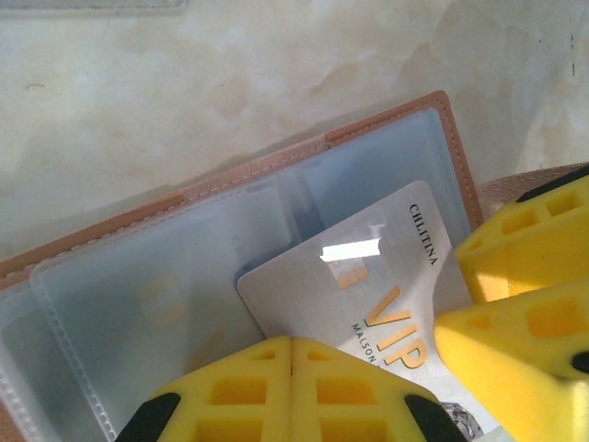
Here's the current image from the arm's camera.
[request] Depth estimate for the card holder seen at [212, 183], please. [m] Format: JSON
[reply] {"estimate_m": 0.092}
[request] distance camera the marble-look table seen at [277, 64]
[m] Format: JSON
[reply] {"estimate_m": 0.101}
[request] depth of the spot at pixel [581, 150]
[m] Format: JSON
[reply] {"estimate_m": 0.190}
[request] I need to know which of the spot at pixel [168, 262] and the spot at pixel [340, 45] is farther from the camera. Format: JSON
[reply] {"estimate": "spot at pixel [340, 45]"}
[request] Quick one: the spot at pixel [240, 380] nearer the lens than the spot at pixel [223, 224]? Format: JSON
[reply] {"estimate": true}
[request] The spot at pixel [416, 391] — depth? [m] Format: JSON
[reply] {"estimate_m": 0.064}
